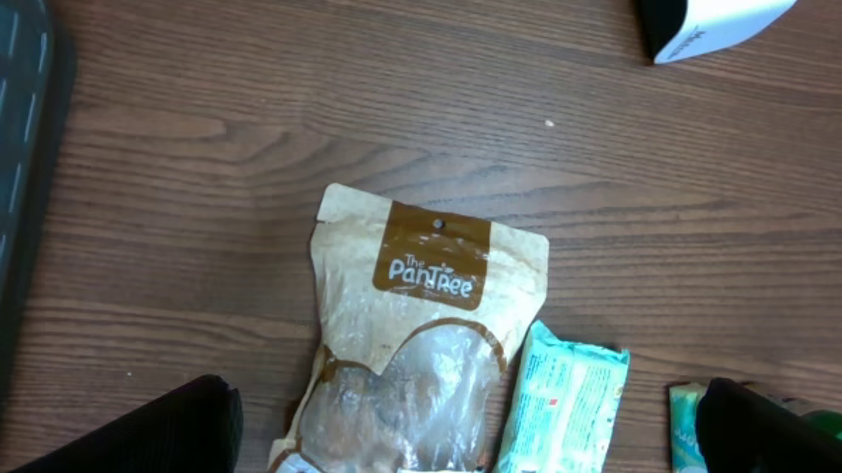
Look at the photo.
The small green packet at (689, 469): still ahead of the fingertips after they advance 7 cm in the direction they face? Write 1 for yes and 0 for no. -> 1
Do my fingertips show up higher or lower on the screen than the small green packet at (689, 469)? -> higher
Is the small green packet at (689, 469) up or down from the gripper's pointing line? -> down
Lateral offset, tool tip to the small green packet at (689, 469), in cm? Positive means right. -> 16.8
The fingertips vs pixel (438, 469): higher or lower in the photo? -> higher
